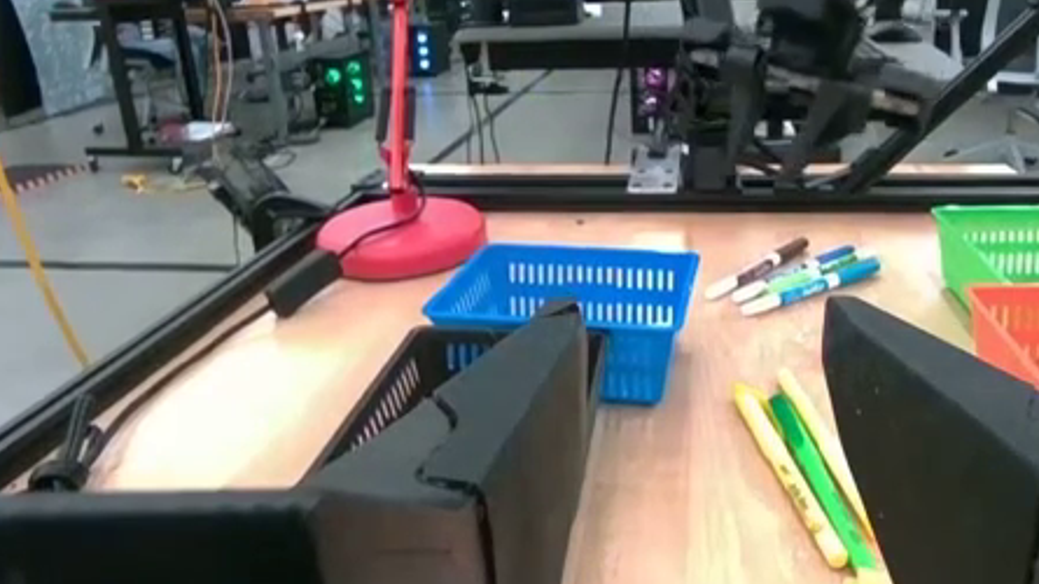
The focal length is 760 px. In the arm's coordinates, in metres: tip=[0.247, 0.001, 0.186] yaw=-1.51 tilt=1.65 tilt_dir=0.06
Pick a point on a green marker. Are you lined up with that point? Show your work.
Green marker: pixel (788, 419)
Where the gripper would land if it went straight down: below the image
Gap right in the image ≈ 0.070 m
Gap up in the image ≈ 0.265 m
Image right, in the arm's axes = (cos(yaw), sin(yaw)) = (cos(-1.51), sin(-1.51)) = (0.061, -0.998)
Image up, in the arm's axes = (-sin(yaw), cos(yaw)) = (0.998, 0.061)
Move = gap right × image right + gap up × image up = 0.070 × (0.061, -0.998) + 0.265 × (0.998, 0.061) = (0.269, -0.054) m
Target = tip + move = (0.247, 0.001) + (0.269, -0.054) = (0.516, -0.053) m
Length of the move = √(0.269² + (-0.054)²) = 0.274 m
Lined up (within 0.02 m)? 0.274 ≥ 0.02, so no
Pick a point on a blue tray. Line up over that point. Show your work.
Blue tray: pixel (631, 286)
Where the gripper would land if it went straight down: below the image
Gap right in the image ≈ -0.015 m
Gap up in the image ≈ 0.387 m
Image right, in the arm's axes = (cos(yaw), sin(yaw)) = (cos(-1.51), sin(-1.51)) = (0.061, -0.998)
Image up, in the arm's axes = (-sin(yaw), cos(yaw)) = (0.998, 0.061)
Move = gap right × image right + gap up × image up = -0.015 × (0.061, -0.998) + 0.387 × (0.998, 0.061) = (0.385, 0.039) m
Target = tip + move = (0.247, 0.001) + (0.385, 0.039) = (0.632, 0.040) m
Length of the move = √(0.385² + 0.039²) = 0.387 m
Already lined up (within 0.02 m)? 0.387 ≥ 0.02, so no
